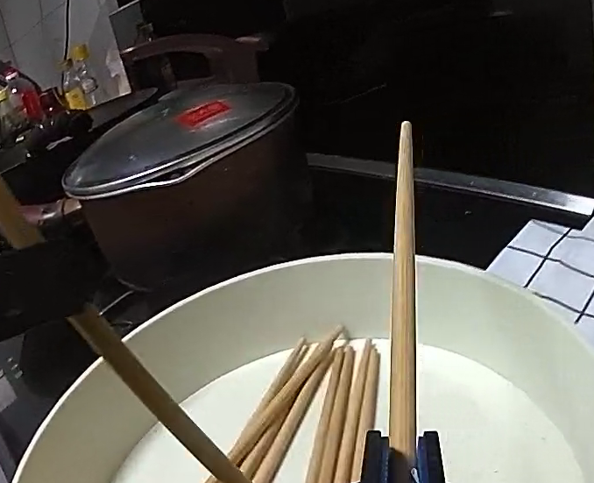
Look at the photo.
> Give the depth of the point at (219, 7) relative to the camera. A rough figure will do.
about 709 mm
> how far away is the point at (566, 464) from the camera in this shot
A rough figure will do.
about 213 mm
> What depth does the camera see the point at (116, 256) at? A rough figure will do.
about 391 mm
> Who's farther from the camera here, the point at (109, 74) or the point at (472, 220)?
the point at (109, 74)
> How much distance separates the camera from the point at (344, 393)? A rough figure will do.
about 292 mm
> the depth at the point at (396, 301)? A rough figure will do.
about 155 mm
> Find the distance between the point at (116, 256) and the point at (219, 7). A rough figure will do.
about 464 mm
